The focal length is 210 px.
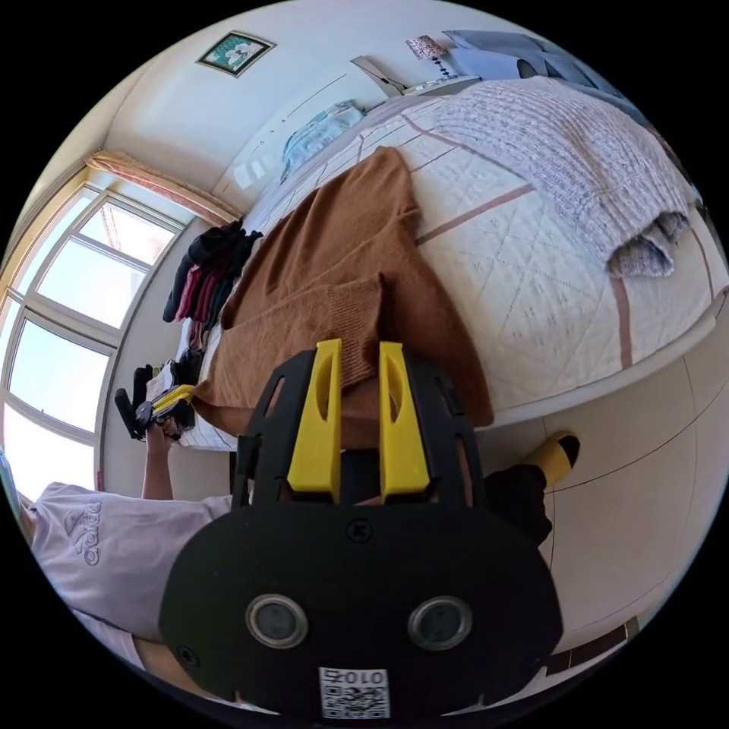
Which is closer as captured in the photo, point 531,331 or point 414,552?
point 414,552

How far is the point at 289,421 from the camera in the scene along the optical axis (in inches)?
2.99

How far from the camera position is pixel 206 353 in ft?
1.948

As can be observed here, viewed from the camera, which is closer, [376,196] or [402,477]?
[402,477]

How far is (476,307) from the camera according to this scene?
0.127 metres

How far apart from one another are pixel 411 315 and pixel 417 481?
0.362ft

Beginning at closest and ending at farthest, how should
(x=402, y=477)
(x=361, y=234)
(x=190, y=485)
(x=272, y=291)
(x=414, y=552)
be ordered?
1. (x=414, y=552)
2. (x=402, y=477)
3. (x=361, y=234)
4. (x=272, y=291)
5. (x=190, y=485)

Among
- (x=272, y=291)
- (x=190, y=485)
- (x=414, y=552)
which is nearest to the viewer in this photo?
(x=414, y=552)

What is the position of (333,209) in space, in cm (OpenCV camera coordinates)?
(-5.0, -26.3, 28.4)

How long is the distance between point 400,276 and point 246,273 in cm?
46.8

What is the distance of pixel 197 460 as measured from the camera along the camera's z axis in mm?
1024

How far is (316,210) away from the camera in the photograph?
0.298 metres

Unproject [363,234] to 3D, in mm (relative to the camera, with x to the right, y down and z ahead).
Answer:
(-2, -155, 210)

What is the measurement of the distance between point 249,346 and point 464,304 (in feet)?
0.950

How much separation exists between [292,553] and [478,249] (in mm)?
191

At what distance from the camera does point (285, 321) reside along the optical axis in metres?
0.235

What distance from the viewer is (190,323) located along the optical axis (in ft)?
2.019

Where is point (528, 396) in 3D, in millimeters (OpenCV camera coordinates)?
(120, 18, 128)

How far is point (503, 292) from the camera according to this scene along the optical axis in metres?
0.116

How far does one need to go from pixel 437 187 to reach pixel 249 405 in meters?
0.358

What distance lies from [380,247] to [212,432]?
548 millimetres

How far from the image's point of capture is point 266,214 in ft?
2.620
